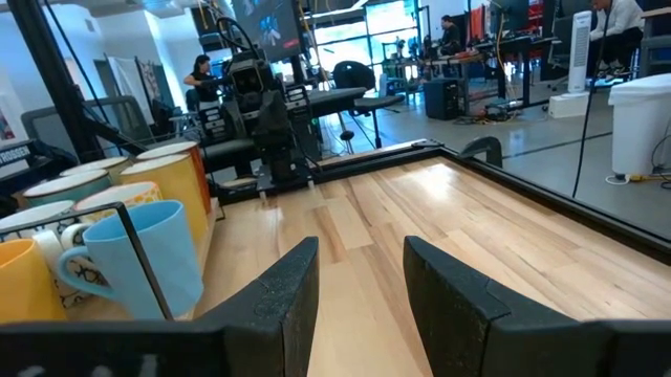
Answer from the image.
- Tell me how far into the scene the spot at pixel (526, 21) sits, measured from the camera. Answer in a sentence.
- From the lens, the spot at pixel (526, 21) is about 418.7 centimeters away.
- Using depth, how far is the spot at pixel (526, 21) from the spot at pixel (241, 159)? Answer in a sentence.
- Measured in 3D, the distance from the spot at pixel (526, 21) to the spot at pixel (241, 159) is 456.7 centimeters.
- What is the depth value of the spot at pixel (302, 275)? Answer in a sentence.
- The camera depth at the spot at pixel (302, 275) is 7.6 centimeters.
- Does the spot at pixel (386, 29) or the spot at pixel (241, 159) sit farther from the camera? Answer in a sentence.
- Of the pair the spot at pixel (386, 29) and the spot at pixel (241, 159), the one farther out is the spot at pixel (386, 29).
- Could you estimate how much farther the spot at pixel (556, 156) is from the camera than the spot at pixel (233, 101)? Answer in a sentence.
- From the camera, the spot at pixel (556, 156) is more distant than the spot at pixel (233, 101) by 251.9 centimeters.
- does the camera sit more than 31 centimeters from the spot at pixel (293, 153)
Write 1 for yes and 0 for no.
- 1
